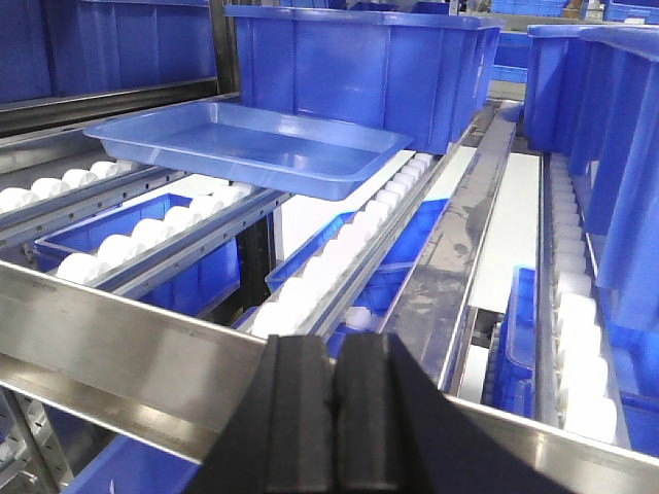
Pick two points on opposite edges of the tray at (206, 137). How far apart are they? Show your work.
True span ≈ 32.9 cm
Edges: (112, 120), (380, 169)
Span in pixels = √((380 - 112)² + (169 - 120)²) = 272 px
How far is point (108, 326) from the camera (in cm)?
28.8
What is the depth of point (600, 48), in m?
0.53
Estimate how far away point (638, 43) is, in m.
0.34
